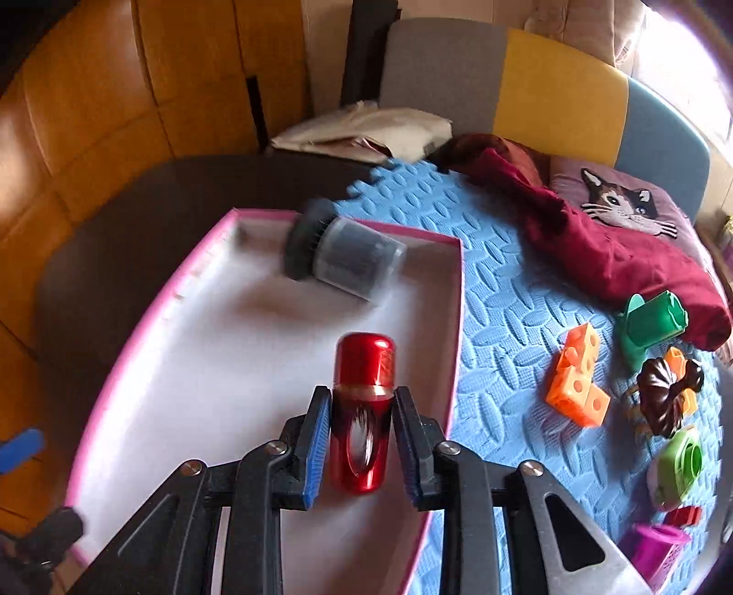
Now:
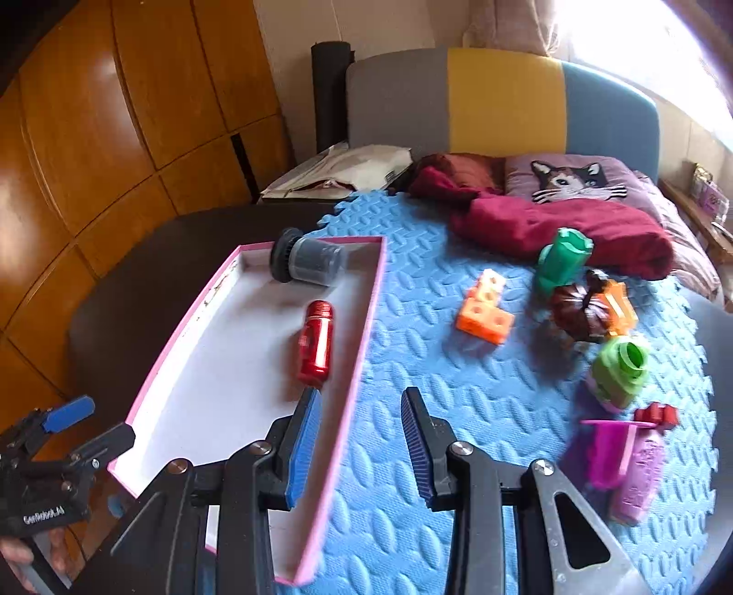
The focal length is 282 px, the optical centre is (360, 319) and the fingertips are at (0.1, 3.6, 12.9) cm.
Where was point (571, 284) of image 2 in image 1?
[658, 359]
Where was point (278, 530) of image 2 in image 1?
out of view
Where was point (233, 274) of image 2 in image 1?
[223, 251]
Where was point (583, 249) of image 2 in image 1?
[682, 325]
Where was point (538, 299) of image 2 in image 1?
[618, 364]
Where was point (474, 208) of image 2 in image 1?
[570, 229]
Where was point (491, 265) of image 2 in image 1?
[574, 305]
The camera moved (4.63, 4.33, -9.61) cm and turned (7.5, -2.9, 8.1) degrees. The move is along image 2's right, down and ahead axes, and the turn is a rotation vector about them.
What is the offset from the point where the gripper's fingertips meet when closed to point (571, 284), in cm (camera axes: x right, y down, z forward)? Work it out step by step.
In image 1: (658, 359)
Lens distortion: too large to triangulate
Depth by eye ≈ 19.8 cm
Right of the camera ≈ 18.8 cm
Down from the camera ≈ -3.1 cm
Offset = (right, down, depth) − fingertips = (18.8, -3.1, 19.8) − (0.1, 3.6, 12.9) = (18.7, -6.7, 6.9) cm
If I closed now, would that point be between the fingertips? no
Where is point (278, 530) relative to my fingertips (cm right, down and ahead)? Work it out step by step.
In image 1: out of view, so can't triangulate
Depth by eye ≈ 13.7 cm
Right of the camera ≈ -5.2 cm
Down from the camera ≈ 13.5 cm
Offset = (right, down, depth) − fingertips = (-5.2, 13.5, 13.7) − (0.1, 3.6, 12.9) = (-5.3, 9.9, 0.8) cm
If I closed now, would that point be between the fingertips? no
